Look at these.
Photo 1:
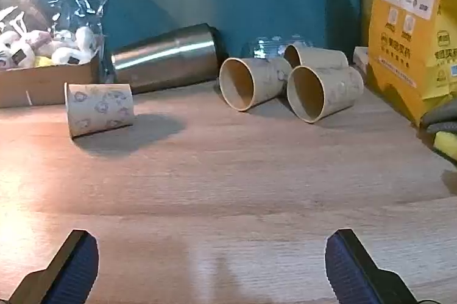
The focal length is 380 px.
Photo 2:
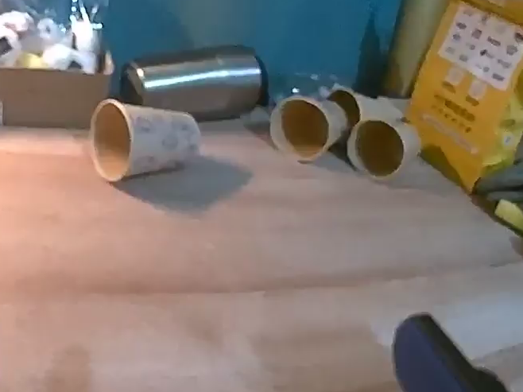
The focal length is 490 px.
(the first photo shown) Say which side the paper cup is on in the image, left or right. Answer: Right
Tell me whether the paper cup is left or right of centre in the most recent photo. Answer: Left
